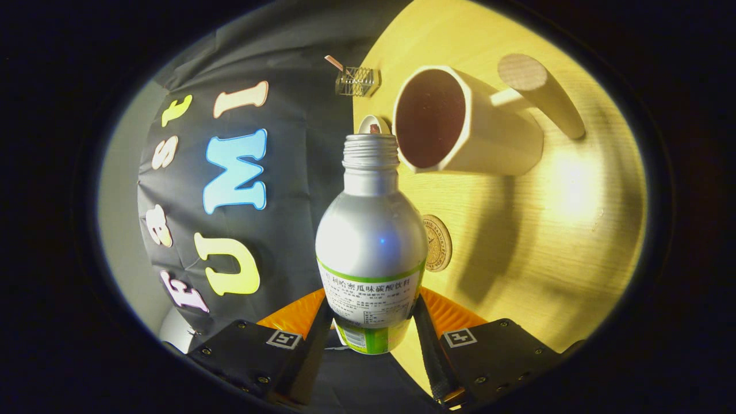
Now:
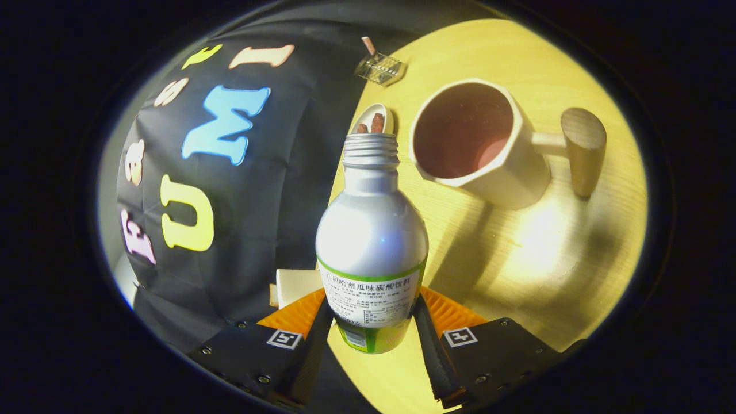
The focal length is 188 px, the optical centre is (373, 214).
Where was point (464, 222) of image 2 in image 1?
[484, 201]
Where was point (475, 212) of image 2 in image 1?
[492, 188]
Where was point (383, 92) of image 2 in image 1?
[370, 103]
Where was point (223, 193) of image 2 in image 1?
[258, 238]
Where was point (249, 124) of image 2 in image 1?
[260, 168]
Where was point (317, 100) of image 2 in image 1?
[313, 130]
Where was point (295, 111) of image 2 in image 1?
[297, 146]
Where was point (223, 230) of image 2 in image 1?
[267, 271]
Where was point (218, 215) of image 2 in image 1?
[259, 258]
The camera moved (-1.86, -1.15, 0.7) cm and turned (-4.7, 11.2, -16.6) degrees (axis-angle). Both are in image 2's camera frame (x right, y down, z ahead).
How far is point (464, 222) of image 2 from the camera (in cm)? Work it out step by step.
Same point in image 1: (484, 201)
Lens distortion: too large to triangulate
Depth by eye ≈ 20.6 cm
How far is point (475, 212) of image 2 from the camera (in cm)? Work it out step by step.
Same point in image 1: (492, 188)
Lens distortion: too large to triangulate
Depth by eye ≈ 19.6 cm
